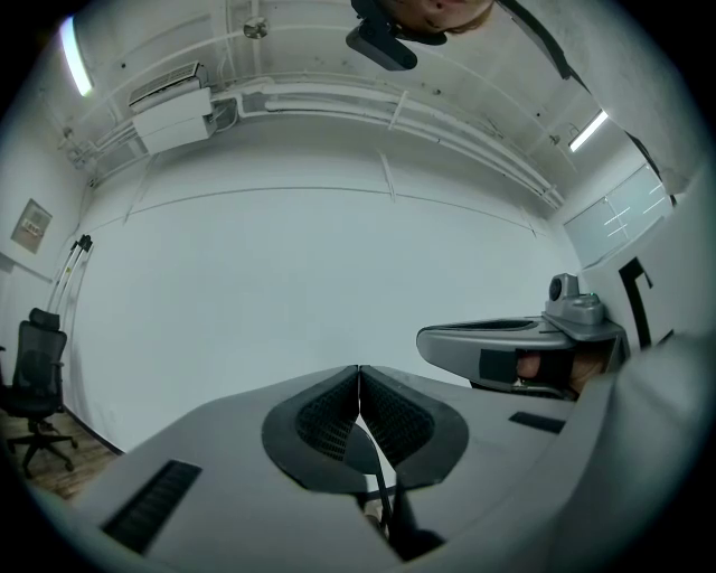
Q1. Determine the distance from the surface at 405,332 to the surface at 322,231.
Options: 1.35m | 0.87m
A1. 0.87m

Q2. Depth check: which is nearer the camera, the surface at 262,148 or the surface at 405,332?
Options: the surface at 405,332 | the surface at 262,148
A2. the surface at 405,332

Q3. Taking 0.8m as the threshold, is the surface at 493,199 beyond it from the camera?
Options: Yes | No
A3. Yes

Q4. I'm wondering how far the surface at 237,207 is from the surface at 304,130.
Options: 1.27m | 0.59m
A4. 1.27m

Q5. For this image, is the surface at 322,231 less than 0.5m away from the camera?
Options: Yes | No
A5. No

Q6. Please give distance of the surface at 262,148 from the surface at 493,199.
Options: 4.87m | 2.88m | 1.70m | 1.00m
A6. 2.88m

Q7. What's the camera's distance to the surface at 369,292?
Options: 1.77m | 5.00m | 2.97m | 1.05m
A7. 1.05m

